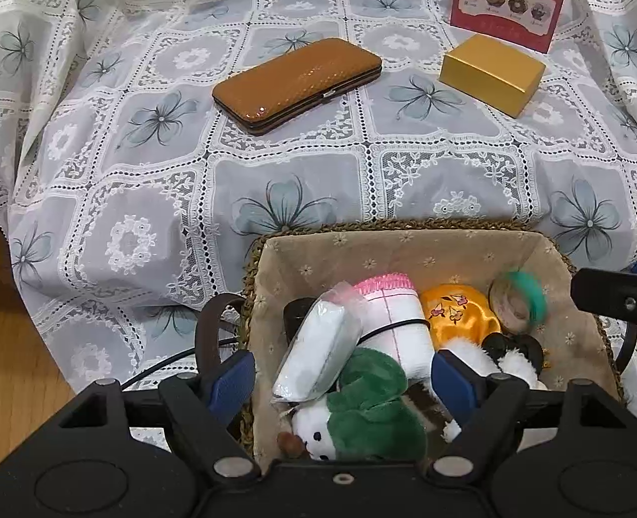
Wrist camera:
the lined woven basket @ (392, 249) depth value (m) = 0.258
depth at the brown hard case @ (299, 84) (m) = 0.297
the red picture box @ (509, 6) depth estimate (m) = 0.338
